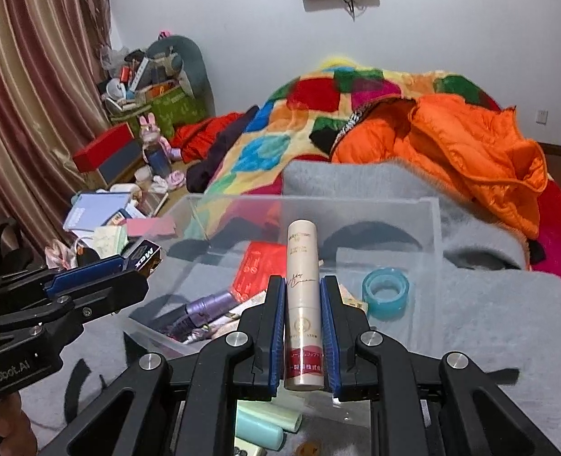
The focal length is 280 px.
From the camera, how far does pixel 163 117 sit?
1484 mm

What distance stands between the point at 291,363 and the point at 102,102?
2.203 metres

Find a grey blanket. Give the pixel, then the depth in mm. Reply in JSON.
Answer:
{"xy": [509, 323], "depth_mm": 157}

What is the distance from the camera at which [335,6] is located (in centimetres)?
115.4

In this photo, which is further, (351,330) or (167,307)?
(167,307)

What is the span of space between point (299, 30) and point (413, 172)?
4.688 feet

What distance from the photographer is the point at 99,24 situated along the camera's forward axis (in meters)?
1.348

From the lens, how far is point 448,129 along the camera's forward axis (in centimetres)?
33.1

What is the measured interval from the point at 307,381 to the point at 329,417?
0.093 metres

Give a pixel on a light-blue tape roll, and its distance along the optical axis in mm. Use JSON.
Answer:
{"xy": [385, 294], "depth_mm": 210}

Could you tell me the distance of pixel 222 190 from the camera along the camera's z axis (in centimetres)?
59.8

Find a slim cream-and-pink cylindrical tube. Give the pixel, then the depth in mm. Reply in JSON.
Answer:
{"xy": [302, 305], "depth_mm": 109}

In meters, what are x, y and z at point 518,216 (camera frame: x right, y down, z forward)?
(0.324, -0.012, 0.284)

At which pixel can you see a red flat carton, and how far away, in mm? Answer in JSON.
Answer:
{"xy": [259, 273], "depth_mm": 250}

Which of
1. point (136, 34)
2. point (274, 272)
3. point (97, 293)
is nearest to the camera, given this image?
point (97, 293)

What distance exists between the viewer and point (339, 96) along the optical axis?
71.1 centimetres

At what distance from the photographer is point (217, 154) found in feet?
2.939

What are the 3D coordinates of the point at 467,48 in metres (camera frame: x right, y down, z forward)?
(1.009, -0.977, 1.043)

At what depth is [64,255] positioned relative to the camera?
683mm

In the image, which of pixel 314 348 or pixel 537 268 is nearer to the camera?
pixel 314 348

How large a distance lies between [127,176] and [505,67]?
208.3 cm
